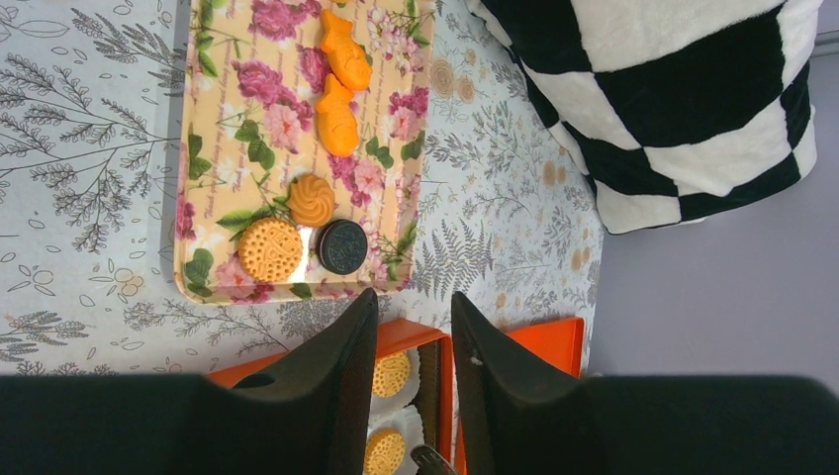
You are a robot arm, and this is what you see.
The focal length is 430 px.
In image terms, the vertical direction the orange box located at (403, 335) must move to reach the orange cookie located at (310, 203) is up.
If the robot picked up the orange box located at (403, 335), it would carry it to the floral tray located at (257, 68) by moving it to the left in the frame.
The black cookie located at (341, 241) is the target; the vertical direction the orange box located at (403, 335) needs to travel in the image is up.
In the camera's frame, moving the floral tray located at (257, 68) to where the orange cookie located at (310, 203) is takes 3.1 cm right, 9.4 cm down and 2.5 cm forward.
